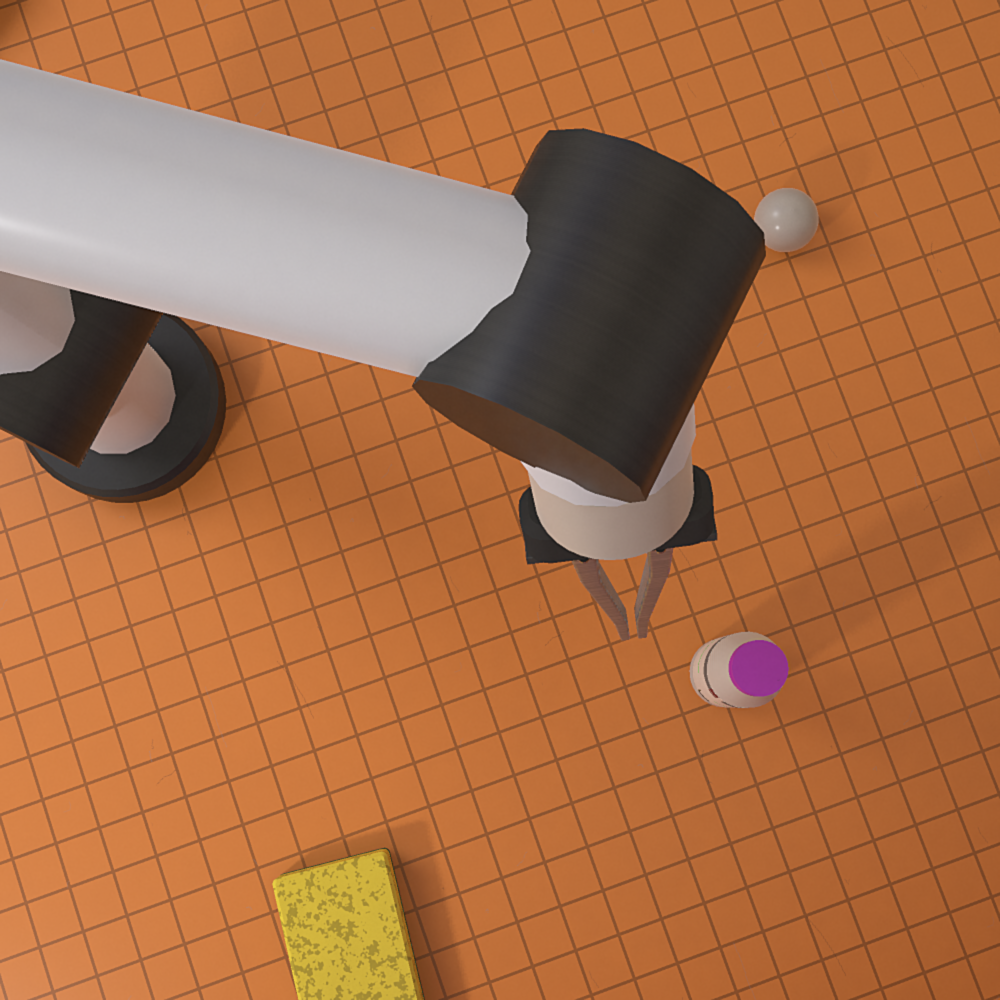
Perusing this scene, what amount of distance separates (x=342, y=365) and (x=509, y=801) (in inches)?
11.45

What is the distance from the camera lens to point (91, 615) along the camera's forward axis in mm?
924

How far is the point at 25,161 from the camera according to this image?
1.622ft

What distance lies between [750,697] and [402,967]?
260 mm

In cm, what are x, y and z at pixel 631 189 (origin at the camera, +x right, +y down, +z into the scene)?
(4.4, -10.5, 50.5)

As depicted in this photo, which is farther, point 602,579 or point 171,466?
point 171,466

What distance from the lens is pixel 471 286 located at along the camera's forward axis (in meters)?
0.51

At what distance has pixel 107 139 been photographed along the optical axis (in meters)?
0.50

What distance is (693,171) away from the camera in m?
0.51

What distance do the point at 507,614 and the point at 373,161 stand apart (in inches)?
17.52

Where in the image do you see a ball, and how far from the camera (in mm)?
(787, 219), 920 mm

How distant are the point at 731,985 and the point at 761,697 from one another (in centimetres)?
20.0

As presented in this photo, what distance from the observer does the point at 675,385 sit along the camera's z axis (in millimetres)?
516

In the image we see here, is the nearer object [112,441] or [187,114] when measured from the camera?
[187,114]

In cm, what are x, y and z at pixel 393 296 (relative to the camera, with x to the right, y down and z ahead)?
(-3.6, -6.9, 50.8)

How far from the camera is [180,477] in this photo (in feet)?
3.00

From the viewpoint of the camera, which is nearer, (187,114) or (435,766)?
(187,114)

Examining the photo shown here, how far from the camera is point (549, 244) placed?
1.666ft
